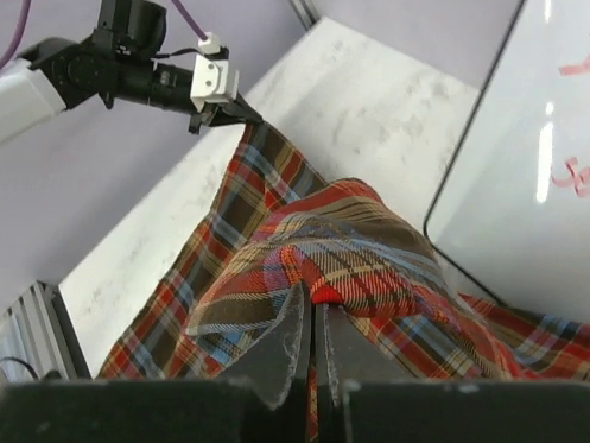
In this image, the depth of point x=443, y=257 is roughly 523 millimetres.
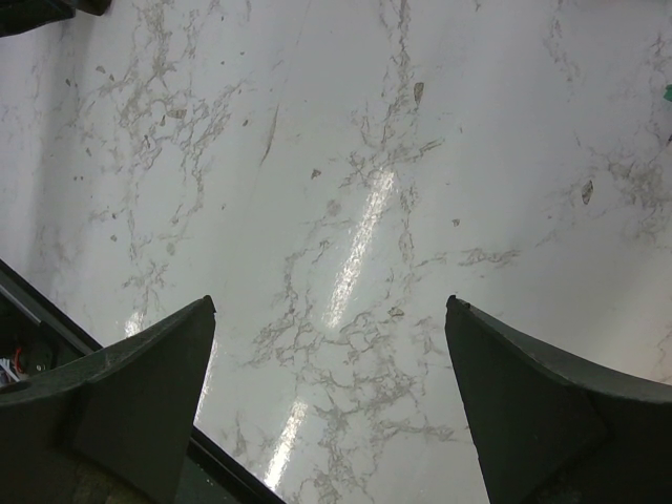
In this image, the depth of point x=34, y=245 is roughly 545 millimetres.
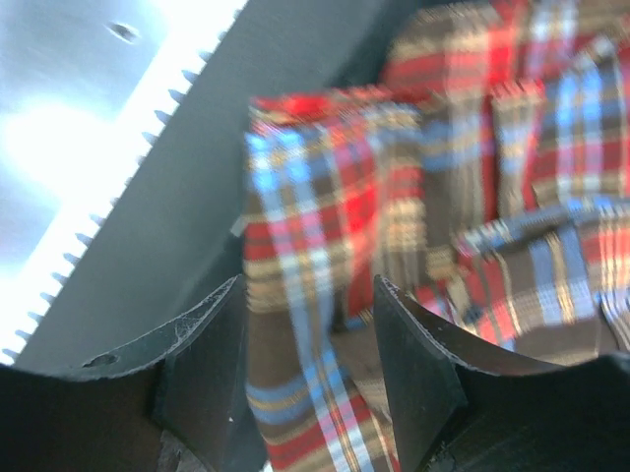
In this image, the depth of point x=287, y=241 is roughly 164 millimetres.
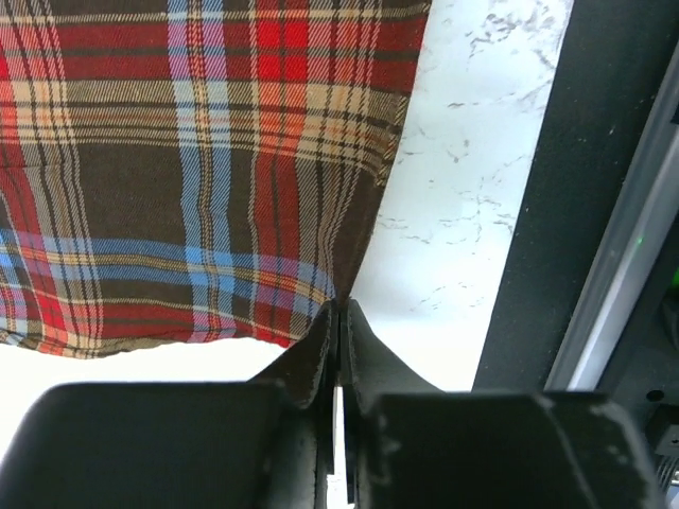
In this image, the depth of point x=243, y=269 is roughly 172 millimetres.
